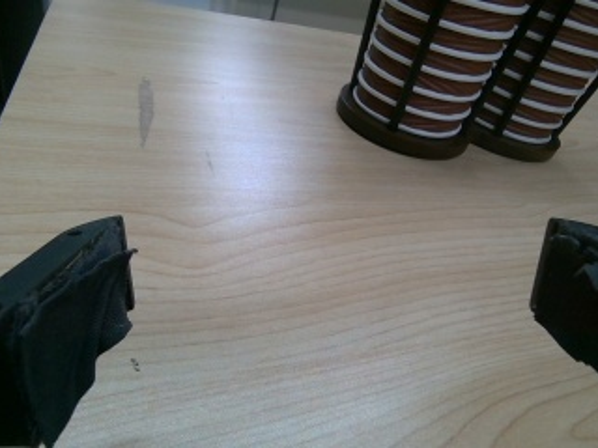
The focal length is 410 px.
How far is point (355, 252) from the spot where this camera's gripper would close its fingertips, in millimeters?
84

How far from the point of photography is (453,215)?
241 mm

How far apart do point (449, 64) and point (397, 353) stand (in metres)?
0.19

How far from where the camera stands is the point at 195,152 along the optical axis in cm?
22.8

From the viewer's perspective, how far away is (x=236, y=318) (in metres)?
0.15

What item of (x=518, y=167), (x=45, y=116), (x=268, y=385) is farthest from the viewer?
(x=518, y=167)

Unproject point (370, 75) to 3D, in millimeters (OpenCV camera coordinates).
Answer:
(50, -104, 284)

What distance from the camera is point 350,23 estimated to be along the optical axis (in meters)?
1.67

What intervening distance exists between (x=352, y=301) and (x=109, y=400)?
0.10 metres

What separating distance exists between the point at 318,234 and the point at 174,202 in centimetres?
7.1

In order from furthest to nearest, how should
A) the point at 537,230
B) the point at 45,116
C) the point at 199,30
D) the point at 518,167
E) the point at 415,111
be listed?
the point at 199,30, the point at 518,167, the point at 415,111, the point at 537,230, the point at 45,116

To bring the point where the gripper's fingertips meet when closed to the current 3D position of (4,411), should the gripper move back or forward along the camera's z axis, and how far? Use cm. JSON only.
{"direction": "back", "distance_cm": 5.7}

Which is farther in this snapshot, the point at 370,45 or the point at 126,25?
the point at 126,25

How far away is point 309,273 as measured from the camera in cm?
17.7

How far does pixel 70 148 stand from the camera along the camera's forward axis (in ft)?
0.67

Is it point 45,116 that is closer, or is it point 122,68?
point 45,116

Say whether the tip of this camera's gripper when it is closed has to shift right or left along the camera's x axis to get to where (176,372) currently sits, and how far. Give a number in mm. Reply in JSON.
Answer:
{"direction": "left", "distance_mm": 46}

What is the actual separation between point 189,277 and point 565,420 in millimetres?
150

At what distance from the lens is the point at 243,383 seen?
0.432 ft

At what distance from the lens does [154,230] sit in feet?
0.57

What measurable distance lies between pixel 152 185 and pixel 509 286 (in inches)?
7.20

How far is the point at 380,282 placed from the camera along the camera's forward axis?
0.600 ft

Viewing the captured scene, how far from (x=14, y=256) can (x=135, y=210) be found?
0.166ft

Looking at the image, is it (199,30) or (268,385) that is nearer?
(268,385)

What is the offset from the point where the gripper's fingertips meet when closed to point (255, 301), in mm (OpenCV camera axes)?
(-24, 23, 45)

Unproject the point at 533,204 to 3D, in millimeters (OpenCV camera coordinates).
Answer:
(158, -13, 276)

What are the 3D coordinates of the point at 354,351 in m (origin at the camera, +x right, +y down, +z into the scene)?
(0.020, 0.048, 0.152)
